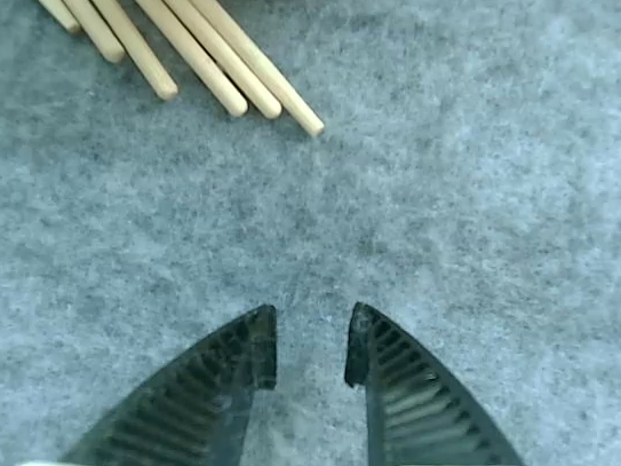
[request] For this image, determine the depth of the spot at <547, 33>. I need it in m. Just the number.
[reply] 0.152
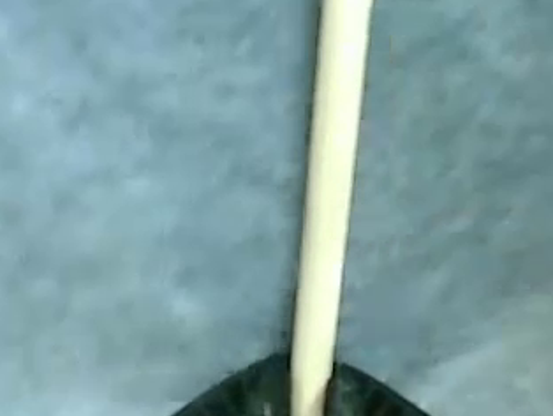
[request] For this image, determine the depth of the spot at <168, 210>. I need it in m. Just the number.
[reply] 0.109
